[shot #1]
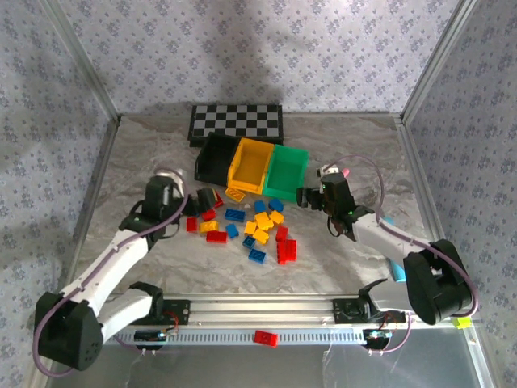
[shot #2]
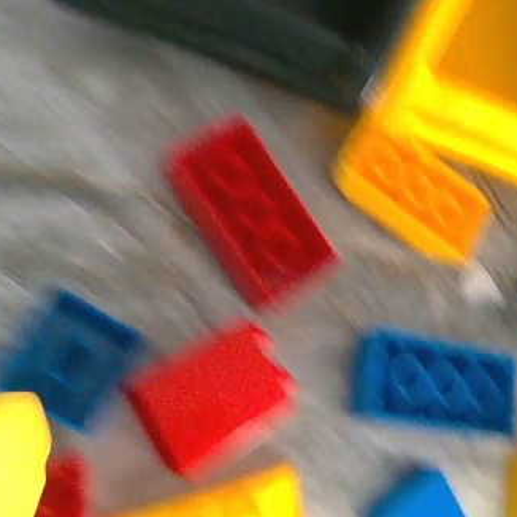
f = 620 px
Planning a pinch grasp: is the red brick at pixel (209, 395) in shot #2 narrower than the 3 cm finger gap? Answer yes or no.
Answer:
no
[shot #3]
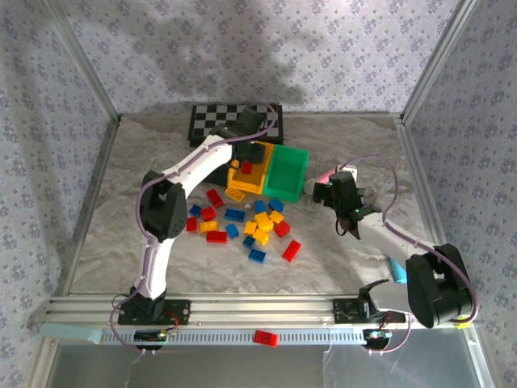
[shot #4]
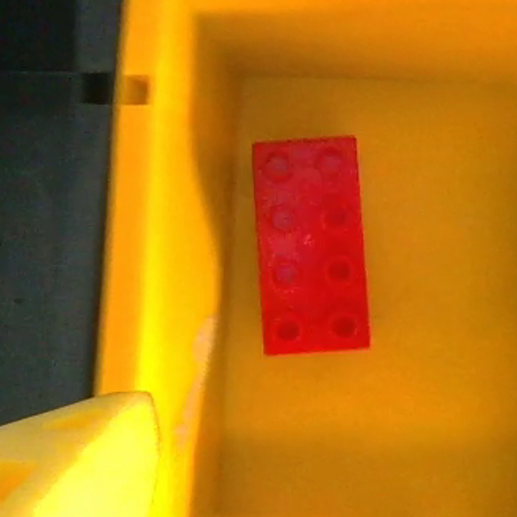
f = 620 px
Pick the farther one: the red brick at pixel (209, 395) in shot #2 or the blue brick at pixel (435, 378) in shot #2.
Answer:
the blue brick
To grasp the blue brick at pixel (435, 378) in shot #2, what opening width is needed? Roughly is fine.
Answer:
3 cm
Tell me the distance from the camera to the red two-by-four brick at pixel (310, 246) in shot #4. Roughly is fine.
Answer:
18 cm
